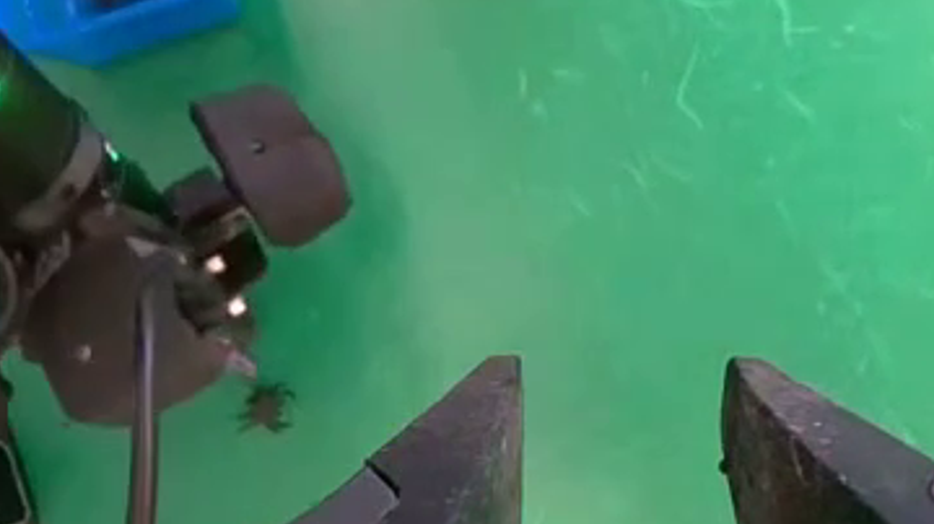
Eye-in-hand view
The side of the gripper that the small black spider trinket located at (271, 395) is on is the left.
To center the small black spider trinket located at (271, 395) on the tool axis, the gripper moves 15.7 cm left and 14.9 cm down.
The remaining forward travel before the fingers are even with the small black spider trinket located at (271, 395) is 27.0 cm.
